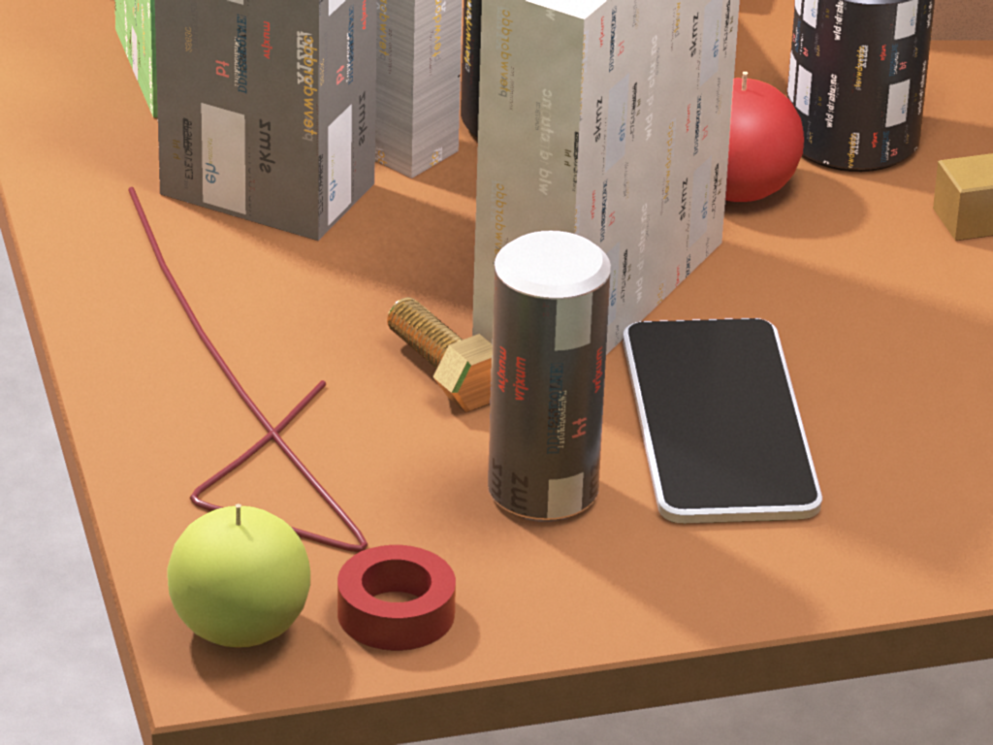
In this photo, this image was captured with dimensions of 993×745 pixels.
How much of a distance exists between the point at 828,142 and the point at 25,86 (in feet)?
1.455

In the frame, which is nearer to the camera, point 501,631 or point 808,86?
point 501,631

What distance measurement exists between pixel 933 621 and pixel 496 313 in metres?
0.245

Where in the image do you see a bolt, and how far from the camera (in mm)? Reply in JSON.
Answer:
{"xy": [446, 353], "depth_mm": 1903}

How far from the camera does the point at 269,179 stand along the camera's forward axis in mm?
2025

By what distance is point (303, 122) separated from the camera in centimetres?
199.5

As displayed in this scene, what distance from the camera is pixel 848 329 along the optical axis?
198.0 centimetres

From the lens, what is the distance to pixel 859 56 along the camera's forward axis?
6.752 ft

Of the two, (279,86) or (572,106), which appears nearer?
(572,106)

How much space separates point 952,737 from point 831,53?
117.8 cm

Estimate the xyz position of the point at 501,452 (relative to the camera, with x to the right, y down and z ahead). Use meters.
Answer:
(0.002, 0.037, 1.824)

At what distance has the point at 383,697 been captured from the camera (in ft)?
5.682

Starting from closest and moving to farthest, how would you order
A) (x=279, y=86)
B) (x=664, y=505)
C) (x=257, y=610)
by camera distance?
(x=257, y=610), (x=664, y=505), (x=279, y=86)

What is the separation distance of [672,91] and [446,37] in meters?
0.182

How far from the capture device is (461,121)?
2135 millimetres

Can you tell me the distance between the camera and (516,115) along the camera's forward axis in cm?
185.4

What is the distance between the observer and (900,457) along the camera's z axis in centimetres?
189.0

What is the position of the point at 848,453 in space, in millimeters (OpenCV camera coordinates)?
(171, 39, 1892)
